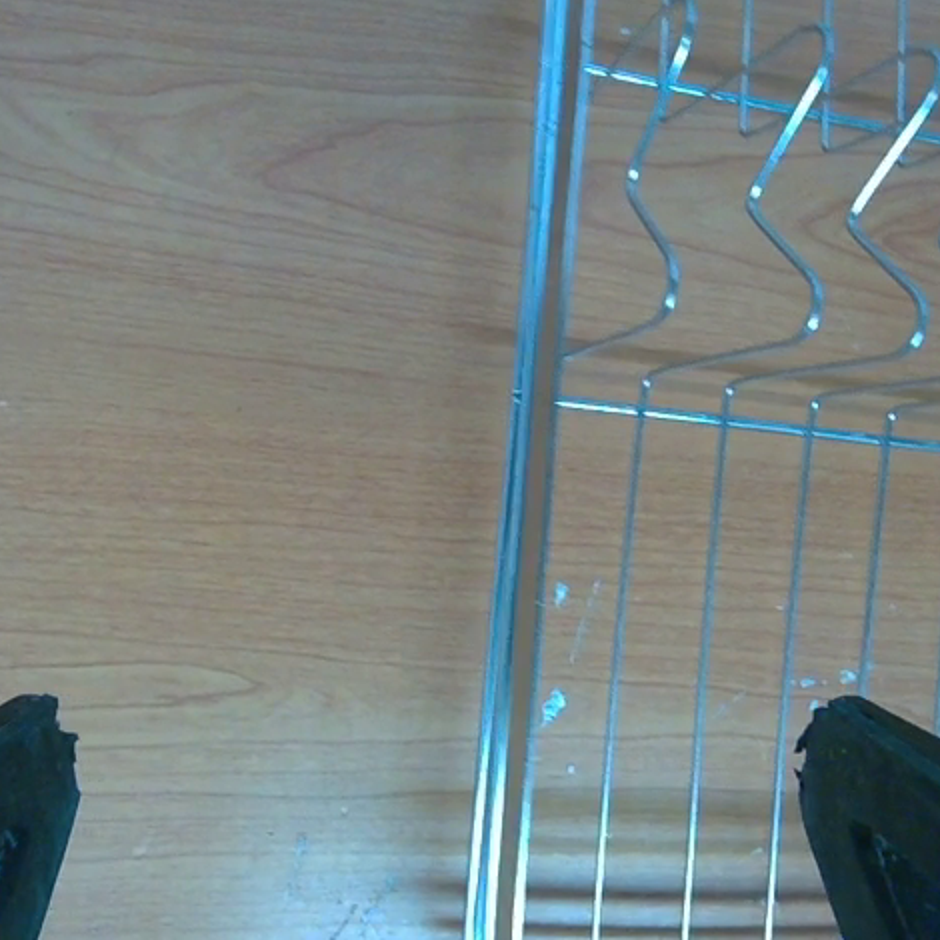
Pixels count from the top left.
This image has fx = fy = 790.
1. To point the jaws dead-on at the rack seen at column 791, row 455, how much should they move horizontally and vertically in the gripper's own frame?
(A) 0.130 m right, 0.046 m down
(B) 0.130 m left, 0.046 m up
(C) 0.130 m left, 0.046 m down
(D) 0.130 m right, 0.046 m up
(A) 0.130 m right, 0.046 m down
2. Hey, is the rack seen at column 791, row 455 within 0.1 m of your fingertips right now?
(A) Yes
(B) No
(B) No
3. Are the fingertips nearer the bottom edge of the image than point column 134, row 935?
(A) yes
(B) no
(B) no
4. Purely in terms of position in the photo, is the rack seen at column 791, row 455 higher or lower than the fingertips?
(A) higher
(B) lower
(A) higher
